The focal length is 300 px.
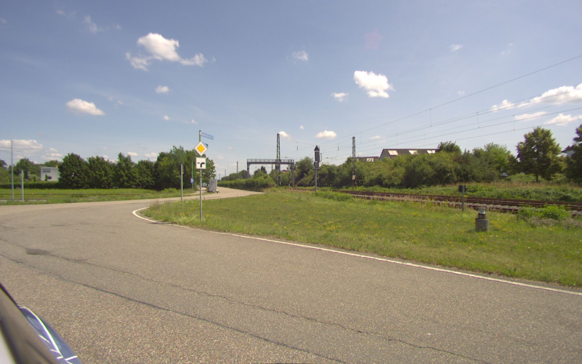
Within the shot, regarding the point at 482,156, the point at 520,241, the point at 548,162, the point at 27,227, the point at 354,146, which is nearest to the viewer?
the point at 520,241

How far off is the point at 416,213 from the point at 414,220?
12.3 feet

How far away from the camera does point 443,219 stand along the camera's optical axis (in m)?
14.7

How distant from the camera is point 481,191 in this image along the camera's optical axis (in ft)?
111

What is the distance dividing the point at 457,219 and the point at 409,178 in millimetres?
37511

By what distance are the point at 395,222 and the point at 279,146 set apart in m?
45.9

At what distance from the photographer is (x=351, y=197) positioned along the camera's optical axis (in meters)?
28.8

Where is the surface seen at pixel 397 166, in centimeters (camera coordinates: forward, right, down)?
(6128, 2250, -280)

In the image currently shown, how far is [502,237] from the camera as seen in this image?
27.6 ft

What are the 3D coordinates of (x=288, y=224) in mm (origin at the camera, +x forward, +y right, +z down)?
(11574, 80, 1597)

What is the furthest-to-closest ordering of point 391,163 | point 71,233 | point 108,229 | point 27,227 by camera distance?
point 391,163 → point 27,227 → point 108,229 → point 71,233

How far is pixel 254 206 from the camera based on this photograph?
783 inches

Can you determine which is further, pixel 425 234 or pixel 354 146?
pixel 354 146

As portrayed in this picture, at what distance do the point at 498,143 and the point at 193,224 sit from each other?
221 ft

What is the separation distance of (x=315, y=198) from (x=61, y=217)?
2311 cm

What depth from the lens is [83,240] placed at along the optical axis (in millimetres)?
7610

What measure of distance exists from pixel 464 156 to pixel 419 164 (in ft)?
24.9

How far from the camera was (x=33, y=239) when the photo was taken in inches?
308

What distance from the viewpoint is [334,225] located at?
10928 millimetres

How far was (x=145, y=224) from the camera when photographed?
422 inches

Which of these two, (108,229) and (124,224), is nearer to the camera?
(108,229)

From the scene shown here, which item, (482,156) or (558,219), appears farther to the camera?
(482,156)

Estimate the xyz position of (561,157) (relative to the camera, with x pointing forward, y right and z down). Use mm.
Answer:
(36779, 33458, -2713)
